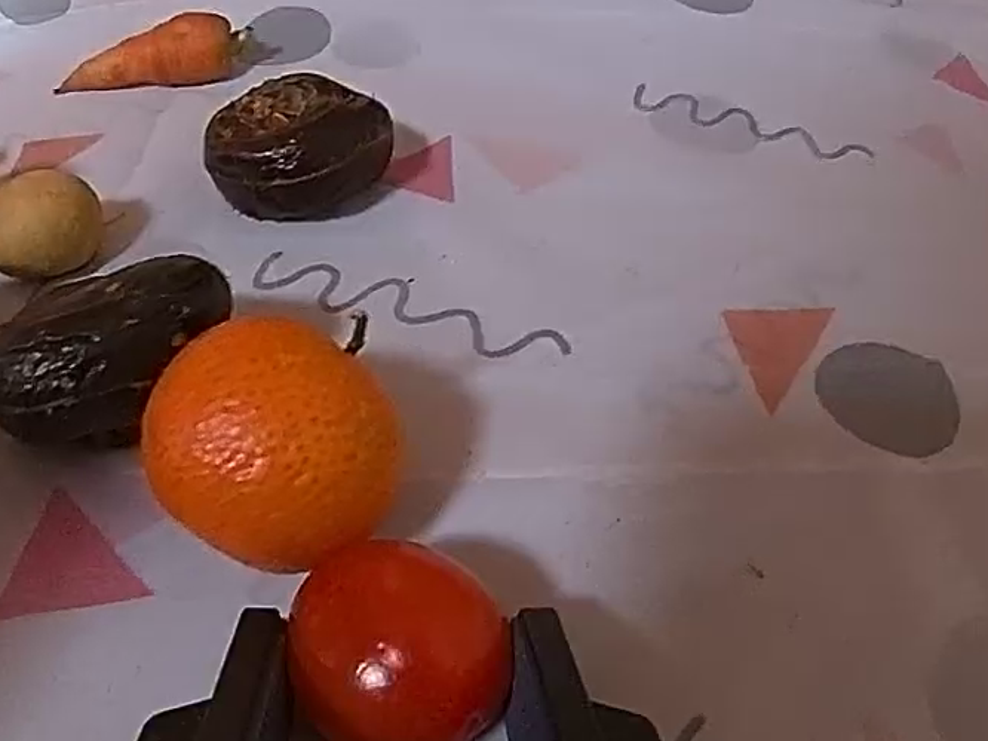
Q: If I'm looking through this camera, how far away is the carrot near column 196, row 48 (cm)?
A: Approx. 24.5 centimeters
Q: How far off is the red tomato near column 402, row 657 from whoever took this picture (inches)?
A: Approx. 4.2 inches
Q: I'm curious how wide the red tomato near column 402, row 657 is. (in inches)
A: Approx. 1.1 inches
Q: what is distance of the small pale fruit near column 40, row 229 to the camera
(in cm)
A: Approx. 18.5 centimeters
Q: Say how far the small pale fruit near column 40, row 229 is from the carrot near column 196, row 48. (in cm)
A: Approx. 9.0 centimeters
